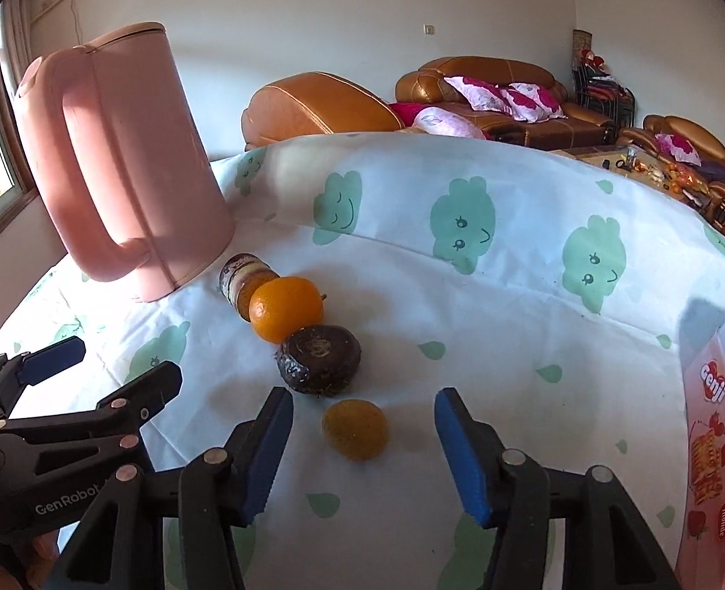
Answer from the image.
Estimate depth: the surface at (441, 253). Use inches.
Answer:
8.1 inches
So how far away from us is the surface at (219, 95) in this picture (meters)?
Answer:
1.609 meters
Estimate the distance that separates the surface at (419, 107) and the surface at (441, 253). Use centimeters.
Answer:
118.9 centimeters
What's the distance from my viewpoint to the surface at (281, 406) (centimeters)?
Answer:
9.9 centimeters
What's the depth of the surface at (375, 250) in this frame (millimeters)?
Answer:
214 millimeters
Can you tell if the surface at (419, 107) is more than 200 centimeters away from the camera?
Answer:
no
